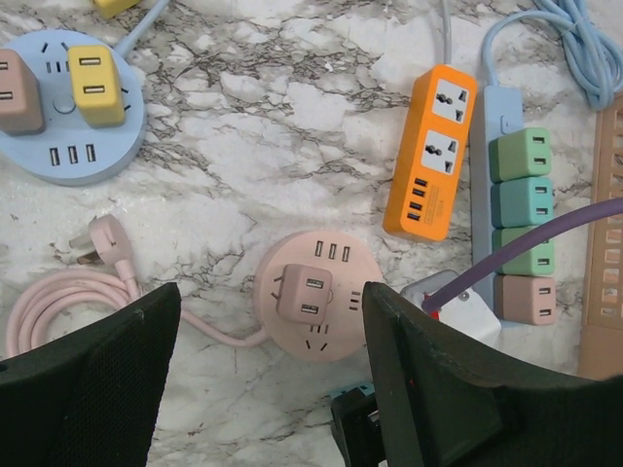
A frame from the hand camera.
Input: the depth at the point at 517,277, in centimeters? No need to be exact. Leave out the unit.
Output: 37
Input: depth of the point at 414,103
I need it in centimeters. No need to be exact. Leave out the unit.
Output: 40
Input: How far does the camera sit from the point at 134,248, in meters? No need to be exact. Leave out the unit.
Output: 0.33
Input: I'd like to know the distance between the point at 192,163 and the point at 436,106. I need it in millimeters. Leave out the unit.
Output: 222
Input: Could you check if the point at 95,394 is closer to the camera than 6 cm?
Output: no
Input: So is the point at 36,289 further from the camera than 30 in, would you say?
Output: no
